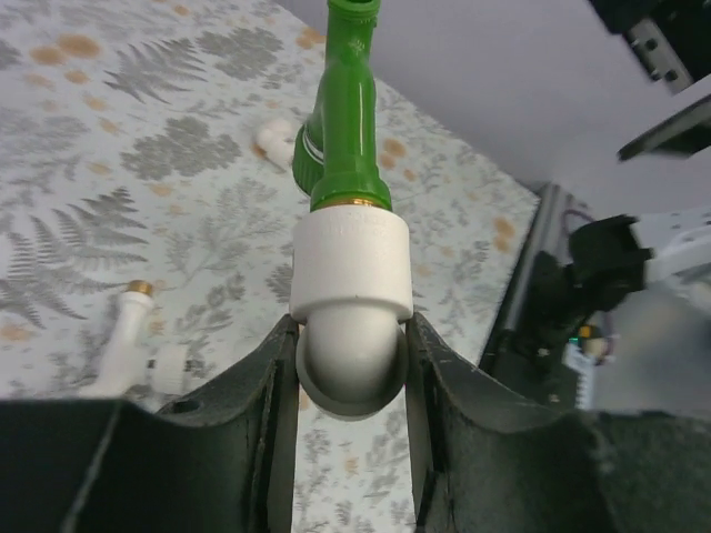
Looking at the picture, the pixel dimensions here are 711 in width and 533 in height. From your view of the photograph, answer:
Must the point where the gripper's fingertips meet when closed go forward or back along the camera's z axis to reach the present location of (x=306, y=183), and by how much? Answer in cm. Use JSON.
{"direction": "forward", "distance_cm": 5.0}

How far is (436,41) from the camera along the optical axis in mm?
714

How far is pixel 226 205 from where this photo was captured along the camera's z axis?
1.518 ft

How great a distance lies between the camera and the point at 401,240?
0.13m

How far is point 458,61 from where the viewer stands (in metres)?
0.72

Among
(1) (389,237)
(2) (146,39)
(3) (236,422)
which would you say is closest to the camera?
(3) (236,422)

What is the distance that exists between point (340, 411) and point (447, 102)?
744mm

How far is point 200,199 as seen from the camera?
1.488ft

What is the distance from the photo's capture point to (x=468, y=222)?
62.1 cm

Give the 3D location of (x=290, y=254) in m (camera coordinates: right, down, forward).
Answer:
(-0.076, -0.014, 0.462)

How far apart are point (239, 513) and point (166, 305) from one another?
0.34 metres

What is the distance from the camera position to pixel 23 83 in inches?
17.42

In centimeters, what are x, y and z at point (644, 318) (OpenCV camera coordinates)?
(43.7, 7.8, 66.6)

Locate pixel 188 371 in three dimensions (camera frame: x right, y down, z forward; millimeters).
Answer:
(-134, 80, 335)

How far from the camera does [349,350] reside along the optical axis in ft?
0.39

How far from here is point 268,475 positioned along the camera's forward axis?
8.2cm

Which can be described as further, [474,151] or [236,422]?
[474,151]

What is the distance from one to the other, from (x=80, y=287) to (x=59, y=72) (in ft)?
0.89

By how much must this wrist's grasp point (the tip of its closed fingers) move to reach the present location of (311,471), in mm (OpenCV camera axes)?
(-39, 146, 203)

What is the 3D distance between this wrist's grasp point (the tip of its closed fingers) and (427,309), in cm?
35.9

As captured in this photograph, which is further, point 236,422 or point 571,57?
point 571,57

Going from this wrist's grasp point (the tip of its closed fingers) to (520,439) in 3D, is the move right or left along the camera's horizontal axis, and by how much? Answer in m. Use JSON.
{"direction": "right", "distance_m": 0.018}

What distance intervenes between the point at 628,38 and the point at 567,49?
0.48 metres

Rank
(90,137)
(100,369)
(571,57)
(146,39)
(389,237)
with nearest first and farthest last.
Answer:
1. (389,237)
2. (100,369)
3. (90,137)
4. (146,39)
5. (571,57)

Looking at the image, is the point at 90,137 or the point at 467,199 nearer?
the point at 90,137

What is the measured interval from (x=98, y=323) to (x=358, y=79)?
30.4 cm

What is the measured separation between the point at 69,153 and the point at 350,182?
40.7cm
